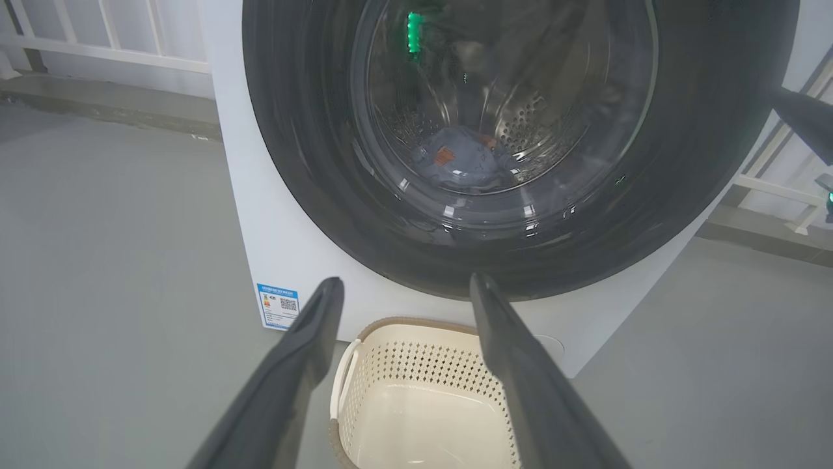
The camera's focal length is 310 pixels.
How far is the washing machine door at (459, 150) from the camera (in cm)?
29.4
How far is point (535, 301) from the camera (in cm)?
46.0
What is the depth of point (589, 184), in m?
0.356
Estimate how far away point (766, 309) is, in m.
0.843
